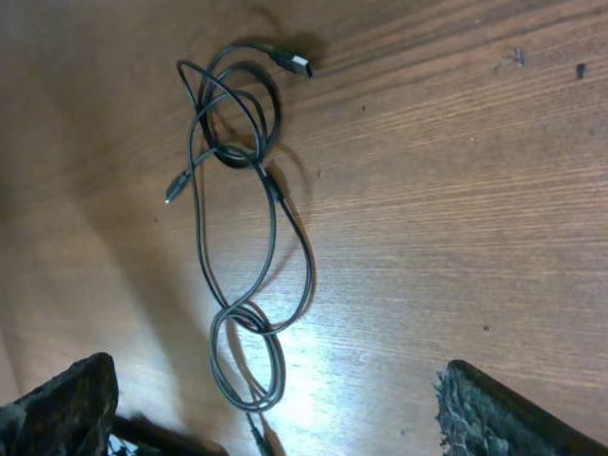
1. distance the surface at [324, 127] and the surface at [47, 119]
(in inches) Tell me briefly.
Roughly 16.5 inches.
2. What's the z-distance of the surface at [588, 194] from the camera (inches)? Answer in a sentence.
The depth is 7.9 inches.
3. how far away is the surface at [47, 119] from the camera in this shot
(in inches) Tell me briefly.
Around 19.9 inches.
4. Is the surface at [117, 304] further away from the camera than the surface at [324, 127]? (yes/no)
Yes.
